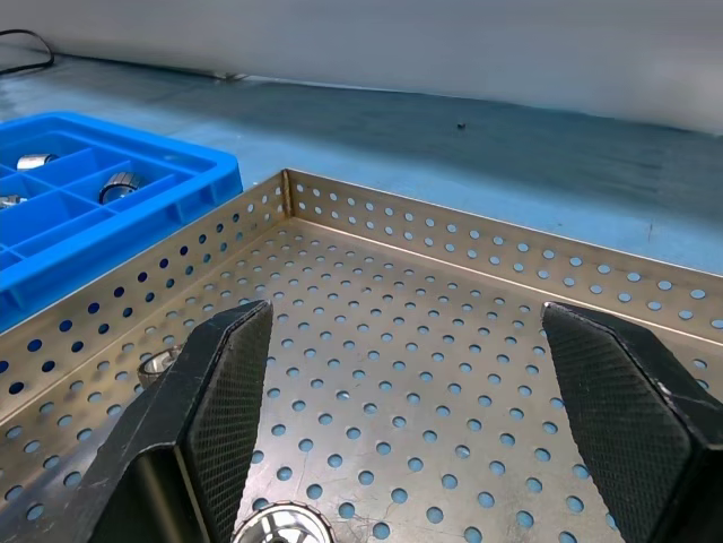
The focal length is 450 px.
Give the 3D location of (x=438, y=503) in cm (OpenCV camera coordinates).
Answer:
(3.2, 8.6, 16.6)

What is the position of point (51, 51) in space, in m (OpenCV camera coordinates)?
(-0.612, -0.457, 0.880)

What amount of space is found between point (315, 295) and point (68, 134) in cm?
28.7

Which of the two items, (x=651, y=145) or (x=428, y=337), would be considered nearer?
(x=428, y=337)

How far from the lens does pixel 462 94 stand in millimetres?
556

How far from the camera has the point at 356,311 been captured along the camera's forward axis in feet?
0.832

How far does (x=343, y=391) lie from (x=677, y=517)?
0.519ft

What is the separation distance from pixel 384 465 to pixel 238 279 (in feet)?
0.503

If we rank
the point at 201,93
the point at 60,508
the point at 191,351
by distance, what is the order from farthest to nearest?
the point at 201,93, the point at 60,508, the point at 191,351

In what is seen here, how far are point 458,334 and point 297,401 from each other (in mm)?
91

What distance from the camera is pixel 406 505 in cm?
16.6

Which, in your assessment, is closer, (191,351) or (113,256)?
(191,351)

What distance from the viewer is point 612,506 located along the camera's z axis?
0.074 m

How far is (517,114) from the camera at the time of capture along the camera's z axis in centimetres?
50.6

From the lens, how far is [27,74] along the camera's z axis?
2.621 feet

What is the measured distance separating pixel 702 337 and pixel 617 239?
0.093 m

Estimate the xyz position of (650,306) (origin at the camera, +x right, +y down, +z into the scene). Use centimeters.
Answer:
(16.3, 1.6, 24.0)

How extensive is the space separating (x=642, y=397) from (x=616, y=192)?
0.339 meters

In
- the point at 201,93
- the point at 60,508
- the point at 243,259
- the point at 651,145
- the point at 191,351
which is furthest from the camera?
the point at 201,93

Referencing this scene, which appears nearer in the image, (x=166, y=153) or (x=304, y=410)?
(x=304, y=410)

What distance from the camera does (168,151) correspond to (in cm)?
31.8

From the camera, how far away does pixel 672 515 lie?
0.061 meters

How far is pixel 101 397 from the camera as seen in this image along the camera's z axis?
211mm
